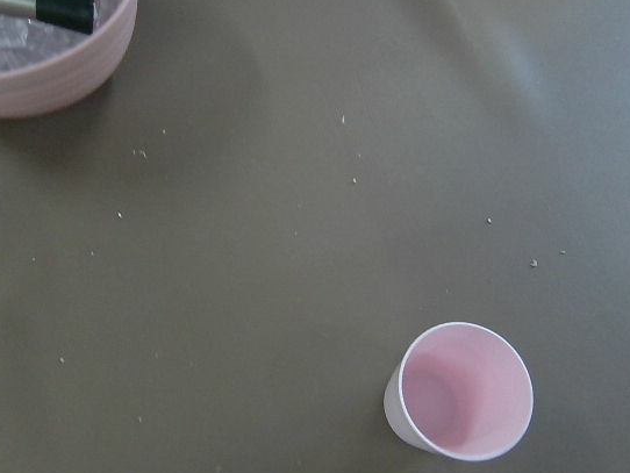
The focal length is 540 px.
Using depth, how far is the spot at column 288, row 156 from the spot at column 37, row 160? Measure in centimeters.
18.9
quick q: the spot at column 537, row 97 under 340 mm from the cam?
no
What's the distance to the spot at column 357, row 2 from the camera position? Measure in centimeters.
51.3
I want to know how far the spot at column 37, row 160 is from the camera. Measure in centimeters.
41.1
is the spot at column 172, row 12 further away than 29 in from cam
no
